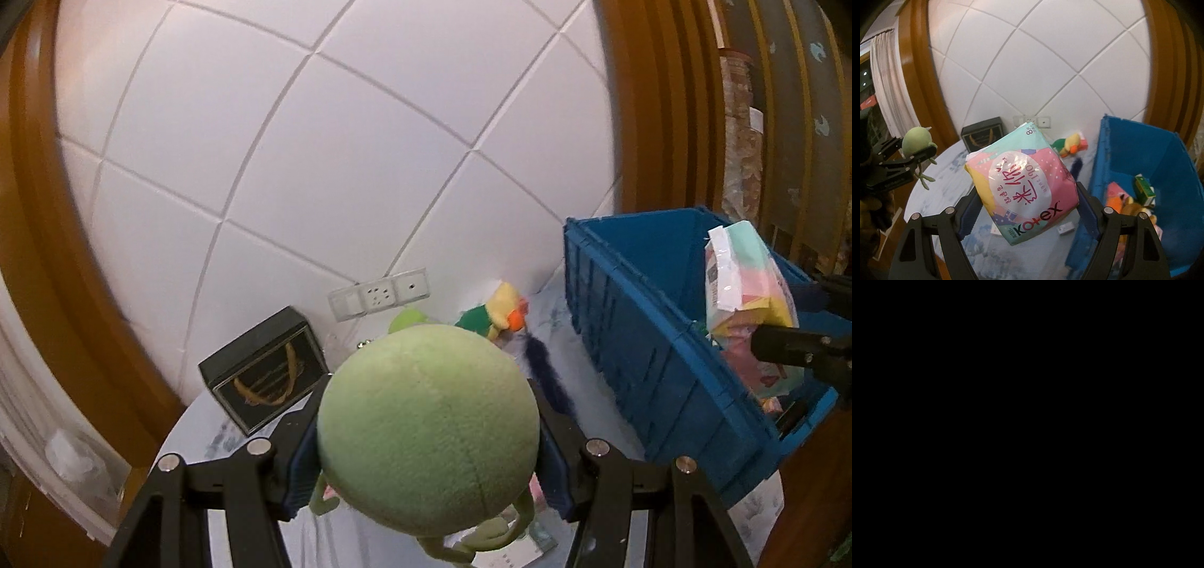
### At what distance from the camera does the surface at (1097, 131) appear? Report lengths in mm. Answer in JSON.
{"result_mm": 761}

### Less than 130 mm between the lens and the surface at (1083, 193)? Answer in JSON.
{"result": true}

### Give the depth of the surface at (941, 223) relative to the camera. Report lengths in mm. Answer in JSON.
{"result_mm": 57}

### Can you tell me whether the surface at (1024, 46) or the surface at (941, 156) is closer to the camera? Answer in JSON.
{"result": "surface at (1024, 46)"}

